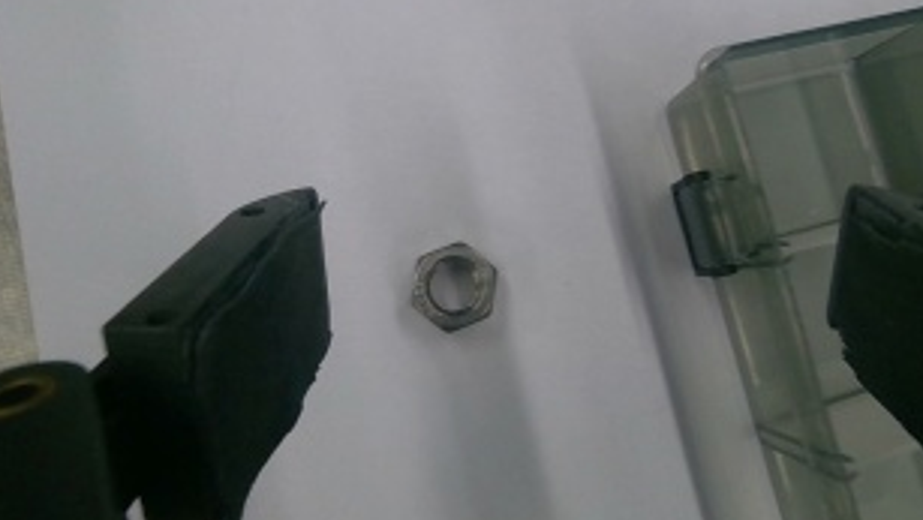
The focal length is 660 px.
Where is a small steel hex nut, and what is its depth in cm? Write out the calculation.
Pixel: (458, 284)
Opposite edges: (413, 307), (493, 267)
Apparent size = sqrt((493 - 413)^2 + (307 - 267)^2) = 89 px
Actual size: about 2.3 cm
Depth = focal length * actual size / apparent size = 660 * 2.3 / 89 = 17.1 cm
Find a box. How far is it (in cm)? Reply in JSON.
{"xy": [921, 121], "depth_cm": 17.9}
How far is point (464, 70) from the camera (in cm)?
18.8
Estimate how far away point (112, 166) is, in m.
0.17
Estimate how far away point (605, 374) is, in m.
0.18
